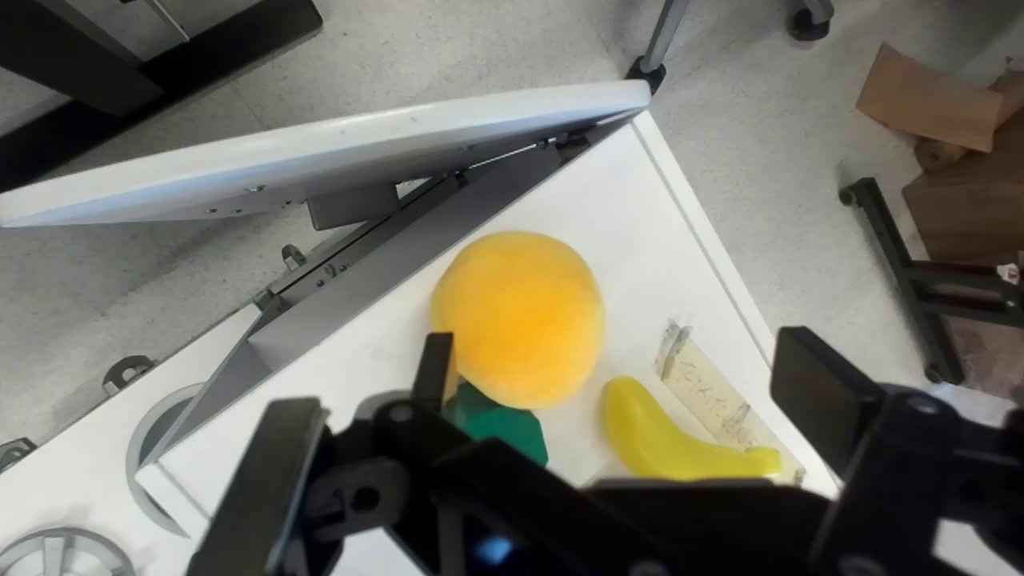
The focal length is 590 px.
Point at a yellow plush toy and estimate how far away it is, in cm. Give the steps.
Pixel: (517, 305)
Endpoints: (451, 263), (591, 368)
Size in the image = √((591 − 451)² + (368 − 263)²) = 175 px
Real size ≈ 6.3 cm
Depth = focal length × real size ÷ size in the image = 590 × 6.3 ÷ 175 = 21.2 cm
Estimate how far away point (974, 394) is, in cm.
133.2
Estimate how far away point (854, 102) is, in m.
1.278
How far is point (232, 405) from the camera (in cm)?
23.4
